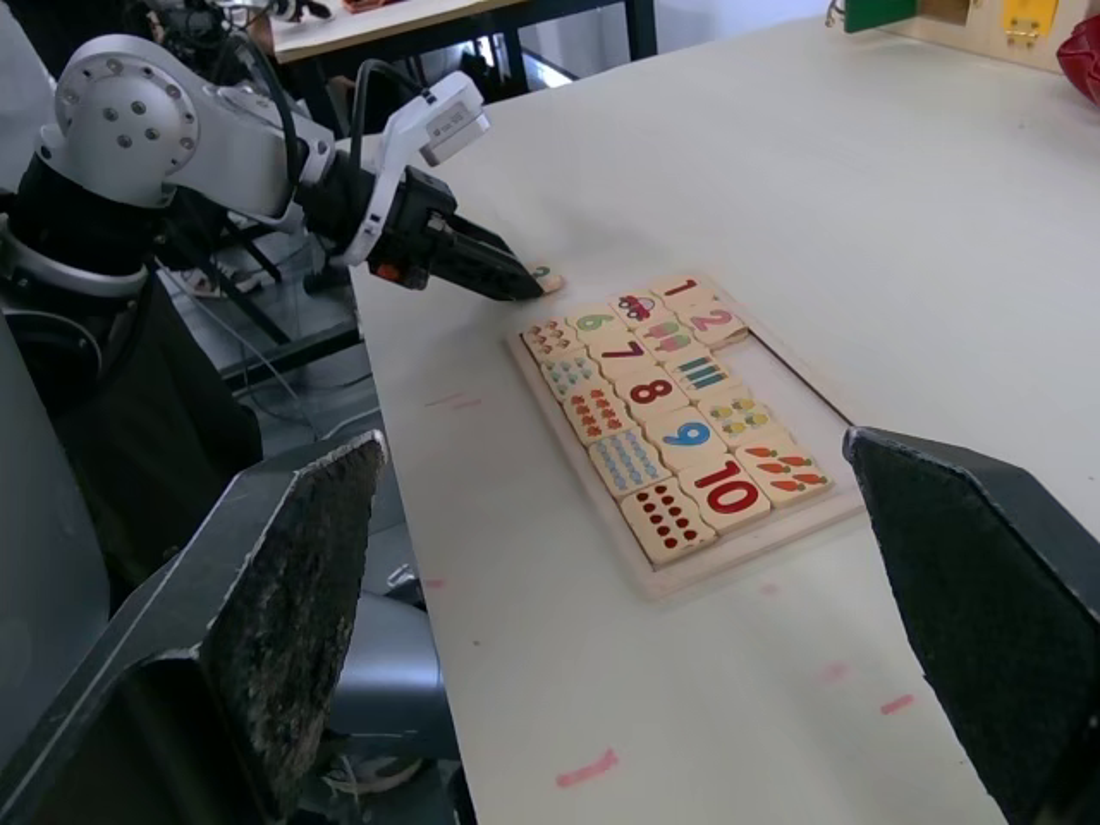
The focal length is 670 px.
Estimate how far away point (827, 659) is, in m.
0.226
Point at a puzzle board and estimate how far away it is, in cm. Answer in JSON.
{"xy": [700, 446], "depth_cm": 30.3}
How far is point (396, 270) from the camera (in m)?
0.404
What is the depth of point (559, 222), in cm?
50.1
